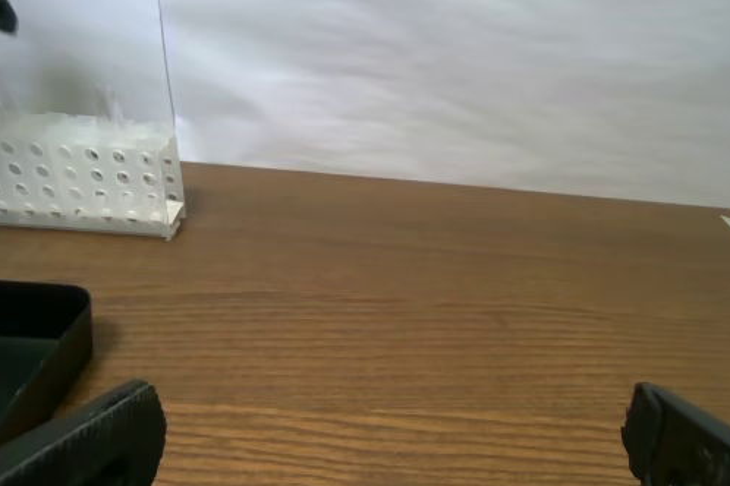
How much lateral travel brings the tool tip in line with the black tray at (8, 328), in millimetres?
Left: 272 mm
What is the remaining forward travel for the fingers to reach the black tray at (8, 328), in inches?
About 6.2 in
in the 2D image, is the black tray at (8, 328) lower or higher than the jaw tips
Higher
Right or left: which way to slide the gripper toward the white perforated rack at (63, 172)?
Left
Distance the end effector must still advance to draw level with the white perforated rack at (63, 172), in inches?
About 11.9 in
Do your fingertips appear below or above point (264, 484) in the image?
Above
